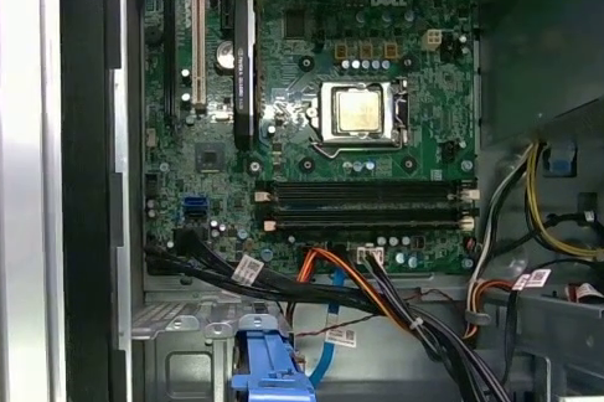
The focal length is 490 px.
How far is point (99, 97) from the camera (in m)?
0.204
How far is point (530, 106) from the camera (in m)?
0.308
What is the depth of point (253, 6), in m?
0.292
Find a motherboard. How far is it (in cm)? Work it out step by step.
Location: (309, 77)
Endpoints: (145, 114), (474, 114)
Apparent size = 474 - 145 = 329 px
Real size ≈ 24.4 cm
Distance from the camera = focal length · real size / apparent size = 490 · 24.4 / 329 = 36.3 cm
